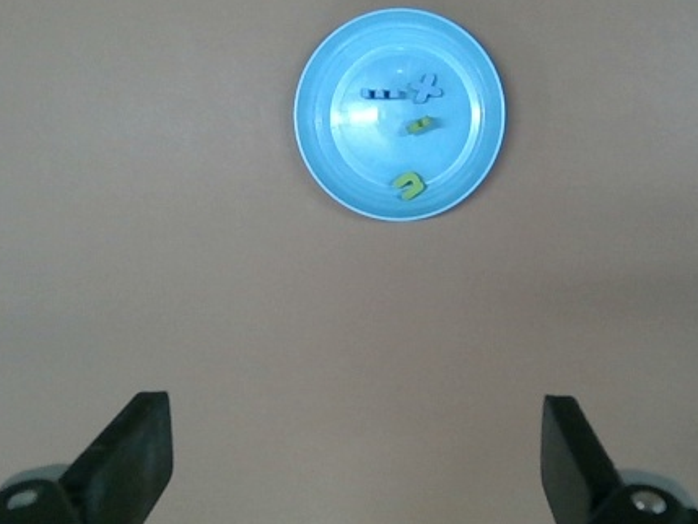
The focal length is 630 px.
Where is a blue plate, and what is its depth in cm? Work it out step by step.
Location: (399, 113)
Opposite edges: (400, 8), (400, 220)
Size in the image = 220 − 8 = 212 px
Actual size ≈ 20.0 cm
Depth = focal length × actual size / size in the image = 630 × 20.0 / 212 = 59.4 cm
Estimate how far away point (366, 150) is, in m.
0.618
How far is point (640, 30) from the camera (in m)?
0.599
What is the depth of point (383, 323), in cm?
63.7
